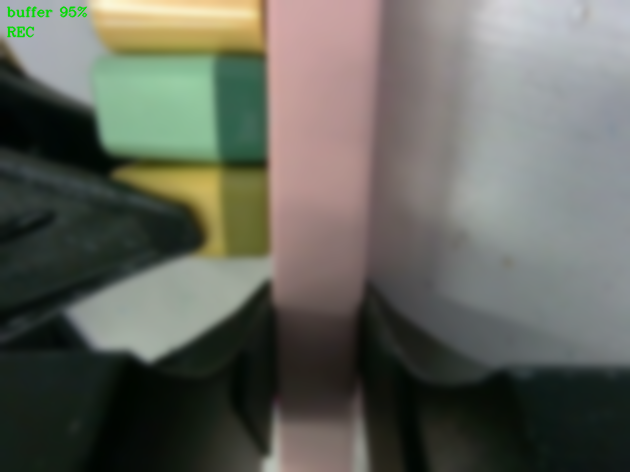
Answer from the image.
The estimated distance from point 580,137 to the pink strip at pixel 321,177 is 0.066 metres.
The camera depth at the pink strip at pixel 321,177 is 0.104 metres.
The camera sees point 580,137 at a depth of 0.095 metres.
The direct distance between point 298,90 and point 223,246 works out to 0.048 metres.
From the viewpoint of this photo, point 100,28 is 0.099 metres away.
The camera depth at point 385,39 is 0.120 metres.
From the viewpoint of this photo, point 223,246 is 0.112 metres away.
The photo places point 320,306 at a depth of 0.115 metres.
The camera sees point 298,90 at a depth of 0.097 metres.
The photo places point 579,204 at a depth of 0.099 metres.
